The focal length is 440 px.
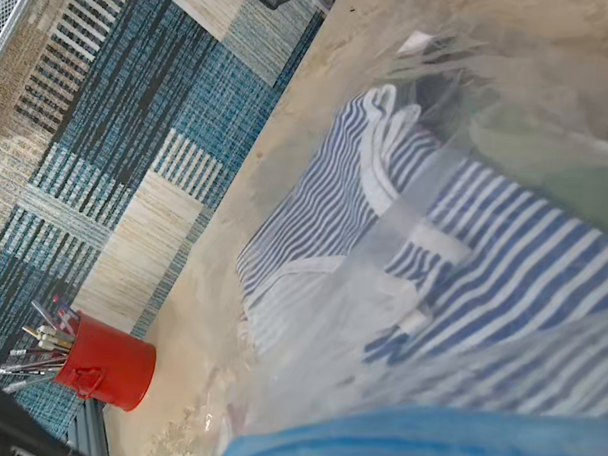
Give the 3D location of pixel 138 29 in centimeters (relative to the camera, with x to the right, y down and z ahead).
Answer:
(-24.0, -26.8, 61.5)

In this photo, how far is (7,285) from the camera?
586 millimetres

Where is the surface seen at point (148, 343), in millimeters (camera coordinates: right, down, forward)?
(-224, 155, 600)

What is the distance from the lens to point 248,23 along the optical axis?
0.699 meters

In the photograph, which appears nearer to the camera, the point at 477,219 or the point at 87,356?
the point at 477,219

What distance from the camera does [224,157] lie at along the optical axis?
2.372 feet

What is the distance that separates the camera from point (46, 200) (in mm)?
592

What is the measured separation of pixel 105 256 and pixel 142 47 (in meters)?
0.299

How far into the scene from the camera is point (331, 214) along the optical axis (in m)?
0.358

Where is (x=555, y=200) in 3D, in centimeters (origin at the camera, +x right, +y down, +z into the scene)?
(11.6, -1.1, 25.1)

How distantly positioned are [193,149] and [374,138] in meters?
0.411

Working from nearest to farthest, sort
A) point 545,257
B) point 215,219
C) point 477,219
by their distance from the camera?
point 545,257
point 477,219
point 215,219

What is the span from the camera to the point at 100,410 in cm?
62.4

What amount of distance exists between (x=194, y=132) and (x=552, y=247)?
1.832 ft

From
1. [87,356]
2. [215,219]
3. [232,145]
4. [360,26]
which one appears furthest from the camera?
[232,145]

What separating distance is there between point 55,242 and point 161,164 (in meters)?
0.200

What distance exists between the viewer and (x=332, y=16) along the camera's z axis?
664 mm

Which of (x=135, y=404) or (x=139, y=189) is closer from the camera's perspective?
(x=135, y=404)

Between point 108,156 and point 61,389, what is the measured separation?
369 millimetres

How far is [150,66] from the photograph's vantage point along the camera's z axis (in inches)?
24.95

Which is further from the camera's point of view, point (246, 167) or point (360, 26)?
point (246, 167)

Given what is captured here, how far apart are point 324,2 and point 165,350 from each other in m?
0.540

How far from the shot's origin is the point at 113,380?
0.525 meters
